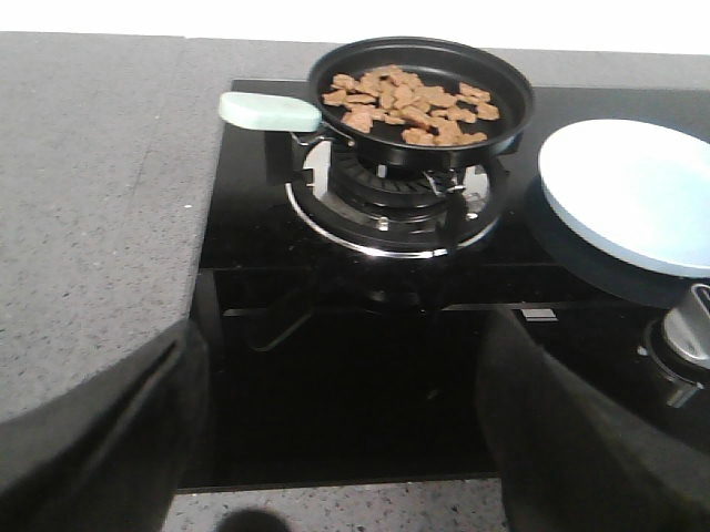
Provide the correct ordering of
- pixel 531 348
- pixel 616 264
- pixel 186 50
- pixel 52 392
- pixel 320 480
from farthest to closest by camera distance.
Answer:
pixel 186 50, pixel 616 264, pixel 52 392, pixel 320 480, pixel 531 348

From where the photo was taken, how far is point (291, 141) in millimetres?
395

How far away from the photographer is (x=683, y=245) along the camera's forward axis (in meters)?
0.411

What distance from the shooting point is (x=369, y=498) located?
0.274 m

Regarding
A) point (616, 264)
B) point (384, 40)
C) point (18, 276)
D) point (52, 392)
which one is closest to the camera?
point (52, 392)

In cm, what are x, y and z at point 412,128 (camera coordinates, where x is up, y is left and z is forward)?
(8.2, -4.1, 39.3)

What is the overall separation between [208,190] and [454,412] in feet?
0.847

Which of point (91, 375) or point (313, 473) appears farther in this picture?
point (91, 375)

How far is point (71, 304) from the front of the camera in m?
0.350

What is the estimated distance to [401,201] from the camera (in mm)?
393

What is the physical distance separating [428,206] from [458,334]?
10.1 centimetres

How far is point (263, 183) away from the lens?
44.5 cm

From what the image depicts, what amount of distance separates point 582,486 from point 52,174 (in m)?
0.464

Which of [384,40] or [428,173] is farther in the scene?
[384,40]

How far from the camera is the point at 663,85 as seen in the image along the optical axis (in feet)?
2.050

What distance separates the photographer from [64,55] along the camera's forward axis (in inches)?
22.94

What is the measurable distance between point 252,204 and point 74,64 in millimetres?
300

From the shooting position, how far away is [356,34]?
649 mm

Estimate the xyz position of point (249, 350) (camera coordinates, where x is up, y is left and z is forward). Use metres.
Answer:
(-0.066, 0.064, 0.328)

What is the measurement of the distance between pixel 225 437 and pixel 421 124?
24.0cm

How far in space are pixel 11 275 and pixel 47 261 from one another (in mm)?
22

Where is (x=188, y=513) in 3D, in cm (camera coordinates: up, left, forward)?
(-13.1, 8.0, 26.3)

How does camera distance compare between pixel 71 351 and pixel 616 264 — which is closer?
pixel 71 351
